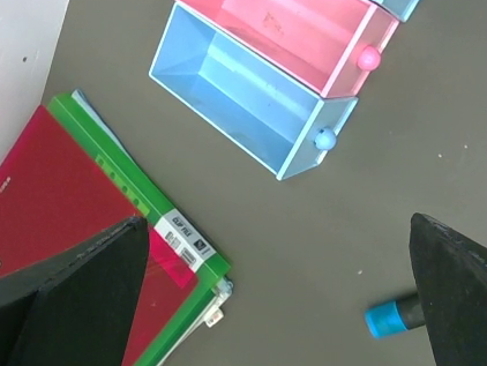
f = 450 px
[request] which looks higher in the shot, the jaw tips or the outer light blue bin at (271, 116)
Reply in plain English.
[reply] The outer light blue bin at (271, 116) is higher in the shot.
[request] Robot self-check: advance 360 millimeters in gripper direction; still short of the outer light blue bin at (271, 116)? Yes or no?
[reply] No.
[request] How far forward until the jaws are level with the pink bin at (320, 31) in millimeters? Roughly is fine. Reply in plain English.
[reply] Around 274 millimeters to go.
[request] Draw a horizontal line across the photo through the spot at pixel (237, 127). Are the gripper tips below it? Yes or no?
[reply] Yes.
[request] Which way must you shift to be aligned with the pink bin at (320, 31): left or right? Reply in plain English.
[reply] Should be right.
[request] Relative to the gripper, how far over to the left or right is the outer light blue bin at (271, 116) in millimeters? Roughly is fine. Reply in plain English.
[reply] It comes to 5 millimeters to the left.
